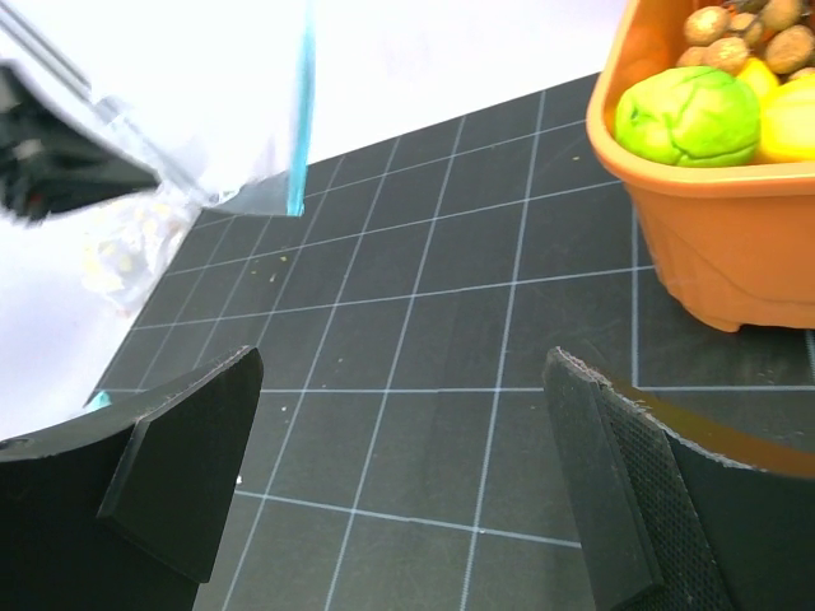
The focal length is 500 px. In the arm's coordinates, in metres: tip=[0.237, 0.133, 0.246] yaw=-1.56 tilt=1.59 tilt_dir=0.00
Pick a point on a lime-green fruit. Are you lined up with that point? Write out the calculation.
Lime-green fruit: at (692, 117)
Going straight down, the gripper lands at: (595, 553)
Error right in the image ≈ 0.123 m
Error up in the image ≈ 0.143 m
Image right, in the arm's axes = (cos(yaw), sin(yaw)) = (cos(-1.56), sin(-1.56)) = (0.011, -1.000)
Image up, in the arm's axes = (-sin(yaw), cos(yaw)) = (1.000, 0.011)
Move = error right × image right + error up × image up = 0.123 × (0.011, -1.000) + 0.143 × (1.000, 0.011) = (0.144, -0.121) m
Target = tip + move = (0.237, 0.133) + (0.144, -0.121) = (0.381, 0.012) m
Length of the move = √(0.144² + (-0.121)²) = 0.188 m
Lined up (within 0.02 m)? 0.188 ≥ 0.02, so no
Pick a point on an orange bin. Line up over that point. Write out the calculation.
Orange bin: at (729, 232)
Going straight down, the gripper lands at: (595, 553)
Error right in the image ≈ 0.121 m
Error up in the image ≈ 0.104 m
Image right, in the arm's axes = (cos(yaw), sin(yaw)) = (cos(-1.56), sin(-1.56)) = (0.011, -1.000)
Image up, in the arm's axes = (-sin(yaw), cos(yaw)) = (1.000, 0.011)
Move = error right × image right + error up × image up = 0.121 × (0.011, -1.000) + 0.104 × (1.000, 0.011) = (0.105, -0.120) m
Target = tip + move = (0.237, 0.133) + (0.105, -0.120) = (0.342, 0.013) m
Length of the move = √(0.105² + (-0.120)²) = 0.159 m
Lined up already (within 0.02 m)? 0.159 ≥ 0.02, so no
